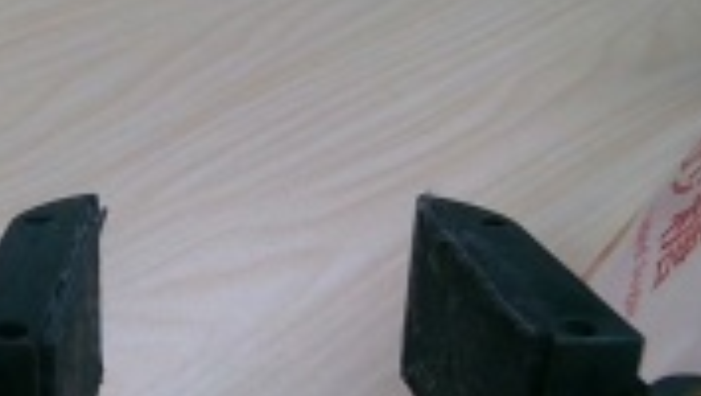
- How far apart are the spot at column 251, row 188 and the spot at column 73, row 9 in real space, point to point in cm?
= 13.3
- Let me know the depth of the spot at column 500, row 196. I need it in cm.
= 35.9
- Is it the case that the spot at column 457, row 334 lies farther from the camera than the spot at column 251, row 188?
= No
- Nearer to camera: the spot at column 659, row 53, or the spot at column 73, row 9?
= spot at column 73, row 9
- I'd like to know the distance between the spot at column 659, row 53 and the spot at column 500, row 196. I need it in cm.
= 14.3
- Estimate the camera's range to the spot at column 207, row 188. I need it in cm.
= 32.8
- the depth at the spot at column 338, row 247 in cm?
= 32.2
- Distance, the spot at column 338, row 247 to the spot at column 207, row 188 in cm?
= 5.5
